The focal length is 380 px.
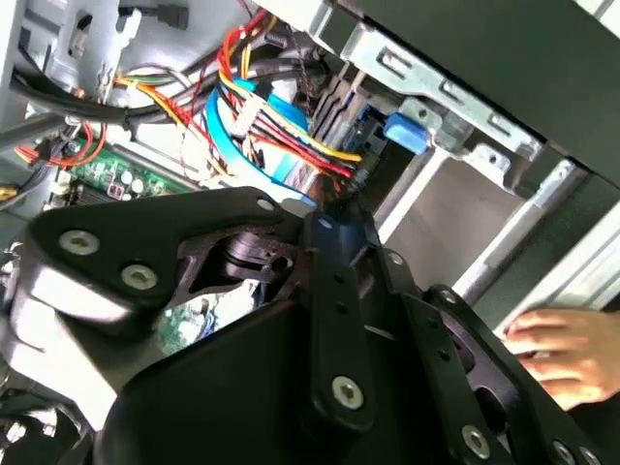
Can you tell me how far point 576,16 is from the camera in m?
0.118

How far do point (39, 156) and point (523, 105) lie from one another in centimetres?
27.5

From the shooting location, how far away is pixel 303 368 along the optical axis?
0.232ft

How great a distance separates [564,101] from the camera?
13.0cm

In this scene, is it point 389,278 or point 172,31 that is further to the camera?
point 172,31

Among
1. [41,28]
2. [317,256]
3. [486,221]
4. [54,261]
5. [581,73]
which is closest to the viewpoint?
[54,261]

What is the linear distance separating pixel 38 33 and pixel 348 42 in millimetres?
245

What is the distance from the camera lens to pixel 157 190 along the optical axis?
0.301 meters

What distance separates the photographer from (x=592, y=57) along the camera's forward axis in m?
0.124

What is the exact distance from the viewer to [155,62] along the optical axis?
0.274 metres

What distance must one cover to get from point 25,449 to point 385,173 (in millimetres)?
347

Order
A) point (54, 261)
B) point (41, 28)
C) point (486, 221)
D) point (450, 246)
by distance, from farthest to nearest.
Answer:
point (41, 28)
point (450, 246)
point (486, 221)
point (54, 261)

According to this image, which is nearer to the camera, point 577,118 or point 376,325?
point 376,325

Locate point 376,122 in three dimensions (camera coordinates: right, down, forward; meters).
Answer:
(0.027, -0.043, 0.151)

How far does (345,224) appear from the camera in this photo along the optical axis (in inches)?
5.60

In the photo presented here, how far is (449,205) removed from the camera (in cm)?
24.3

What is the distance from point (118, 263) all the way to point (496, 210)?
0.178m

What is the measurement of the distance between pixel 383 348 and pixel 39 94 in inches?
8.17

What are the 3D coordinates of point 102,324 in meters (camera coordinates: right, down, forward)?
(-0.037, 0.017, 0.068)

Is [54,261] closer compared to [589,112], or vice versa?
[54,261]

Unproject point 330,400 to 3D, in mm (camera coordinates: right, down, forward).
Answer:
(4, 28, 62)

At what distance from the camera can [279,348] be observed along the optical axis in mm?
79
